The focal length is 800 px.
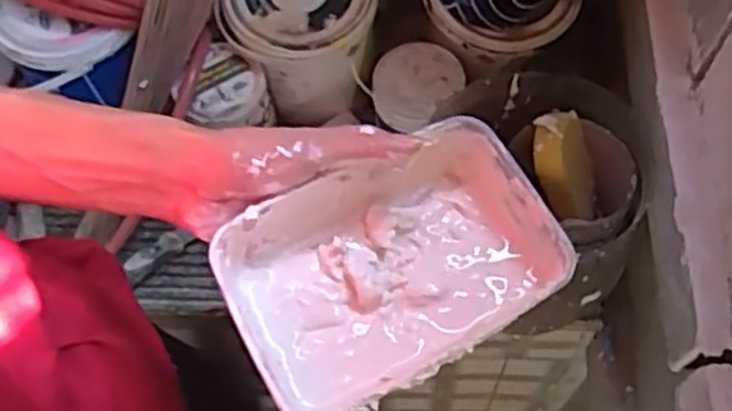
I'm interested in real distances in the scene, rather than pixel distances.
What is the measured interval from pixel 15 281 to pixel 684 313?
554 millimetres

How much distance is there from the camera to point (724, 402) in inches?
25.59

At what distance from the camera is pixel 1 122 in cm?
41.2

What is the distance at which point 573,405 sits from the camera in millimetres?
1397

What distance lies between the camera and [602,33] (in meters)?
1.065

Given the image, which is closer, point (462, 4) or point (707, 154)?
point (707, 154)

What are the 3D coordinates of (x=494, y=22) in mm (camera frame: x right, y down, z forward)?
(147, -209, 914)

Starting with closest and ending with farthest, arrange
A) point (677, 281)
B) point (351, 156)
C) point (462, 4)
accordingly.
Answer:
point (351, 156) < point (677, 281) < point (462, 4)

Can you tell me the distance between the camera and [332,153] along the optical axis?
41.6 cm

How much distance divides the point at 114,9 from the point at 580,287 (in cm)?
57.8

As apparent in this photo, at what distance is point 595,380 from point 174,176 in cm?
71.3

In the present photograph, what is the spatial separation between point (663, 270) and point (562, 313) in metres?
0.122

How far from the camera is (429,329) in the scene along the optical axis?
0.410 meters

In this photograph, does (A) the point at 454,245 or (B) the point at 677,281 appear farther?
(B) the point at 677,281

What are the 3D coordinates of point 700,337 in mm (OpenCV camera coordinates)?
(291, 115, 680)

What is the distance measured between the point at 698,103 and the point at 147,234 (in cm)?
65.6

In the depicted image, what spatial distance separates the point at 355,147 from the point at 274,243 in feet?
0.235

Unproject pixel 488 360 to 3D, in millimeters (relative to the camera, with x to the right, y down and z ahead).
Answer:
(166, 210, 1079)

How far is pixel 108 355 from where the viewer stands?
0.454 metres

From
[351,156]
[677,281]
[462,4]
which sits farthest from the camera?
[462,4]

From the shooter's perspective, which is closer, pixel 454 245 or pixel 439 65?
pixel 454 245

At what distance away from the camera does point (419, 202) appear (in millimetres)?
463

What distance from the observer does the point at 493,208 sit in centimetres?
45.5
